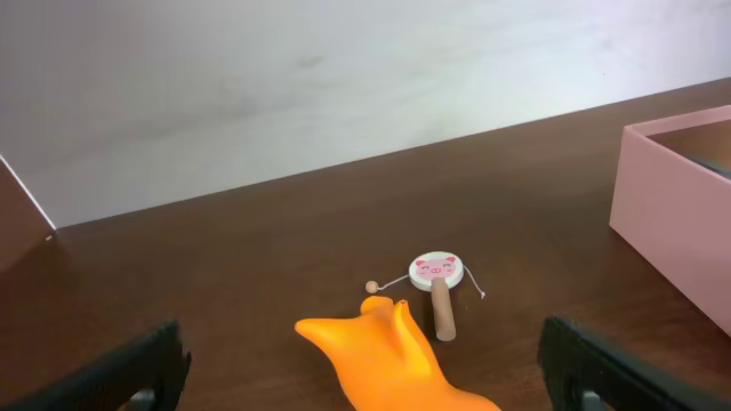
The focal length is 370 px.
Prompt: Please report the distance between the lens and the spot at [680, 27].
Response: 55.2 cm

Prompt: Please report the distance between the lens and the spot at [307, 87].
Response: 57.2 cm

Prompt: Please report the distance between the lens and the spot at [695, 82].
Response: 59.4 cm

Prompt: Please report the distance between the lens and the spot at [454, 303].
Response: 32.0 cm

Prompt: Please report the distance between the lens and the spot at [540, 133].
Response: 56.7 cm

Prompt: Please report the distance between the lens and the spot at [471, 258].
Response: 36.4 cm

